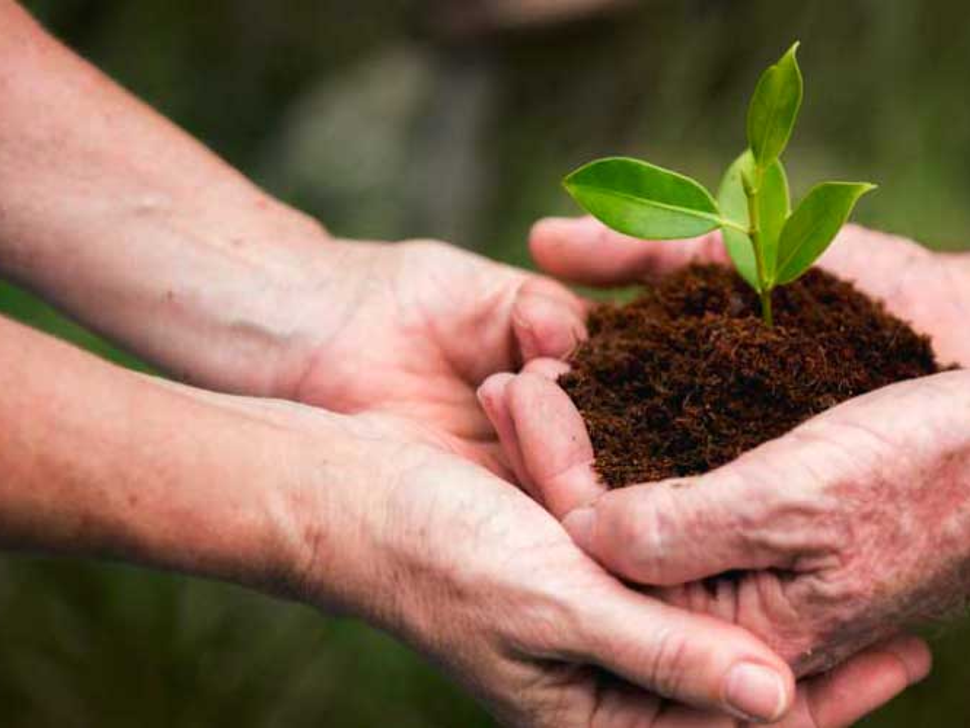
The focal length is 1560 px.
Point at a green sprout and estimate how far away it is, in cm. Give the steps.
Position in the image: (737, 200)
Edges: (577, 200), (874, 188)
Apparent size = sqrt((874 - 577)^2 + (200 - 188)^2) = 297 px
True size: about 8.5 cm
Depth = focal length * true size / apparent size = 1560 * 8.5 / 297 = 44.6 cm
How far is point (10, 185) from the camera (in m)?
0.488
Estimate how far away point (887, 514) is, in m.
0.430
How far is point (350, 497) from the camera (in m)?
0.431
